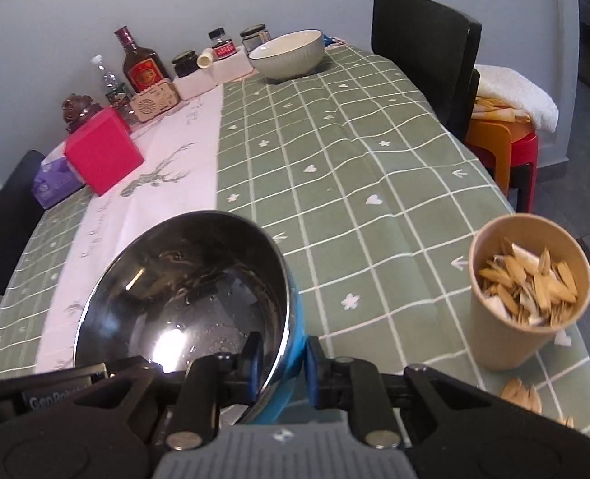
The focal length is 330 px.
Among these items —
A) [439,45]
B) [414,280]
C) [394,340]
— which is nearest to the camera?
[394,340]

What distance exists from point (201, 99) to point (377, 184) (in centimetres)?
54.3

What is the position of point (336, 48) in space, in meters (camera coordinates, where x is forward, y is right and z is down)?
(0.678, 0.095, -0.437)

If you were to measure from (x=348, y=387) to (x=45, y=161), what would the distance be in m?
0.834

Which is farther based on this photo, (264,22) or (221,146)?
(264,22)

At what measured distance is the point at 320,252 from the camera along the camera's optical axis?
310 millimetres

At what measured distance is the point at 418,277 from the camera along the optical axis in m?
0.259

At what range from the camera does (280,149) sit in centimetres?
45.0

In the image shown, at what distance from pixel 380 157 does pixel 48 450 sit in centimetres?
38.1

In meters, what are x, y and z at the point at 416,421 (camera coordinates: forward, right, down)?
(0.067, 0.029, 0.042)

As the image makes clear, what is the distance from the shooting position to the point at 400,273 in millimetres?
267

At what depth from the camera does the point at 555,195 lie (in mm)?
1103

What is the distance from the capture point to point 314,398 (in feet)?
0.292

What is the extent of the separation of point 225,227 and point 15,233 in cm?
74.8

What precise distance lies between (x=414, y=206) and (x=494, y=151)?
519 millimetres

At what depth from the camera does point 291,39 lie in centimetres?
62.1

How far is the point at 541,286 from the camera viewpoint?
0.473ft

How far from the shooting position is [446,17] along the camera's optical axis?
33.3cm

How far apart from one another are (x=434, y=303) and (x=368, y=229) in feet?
0.317

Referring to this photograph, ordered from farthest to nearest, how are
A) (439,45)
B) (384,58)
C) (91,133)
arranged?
(384,58)
(91,133)
(439,45)

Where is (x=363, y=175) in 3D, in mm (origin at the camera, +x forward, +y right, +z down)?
(357, 74, -70)

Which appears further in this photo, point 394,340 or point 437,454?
point 394,340

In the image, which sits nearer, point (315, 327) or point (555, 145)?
point (315, 327)
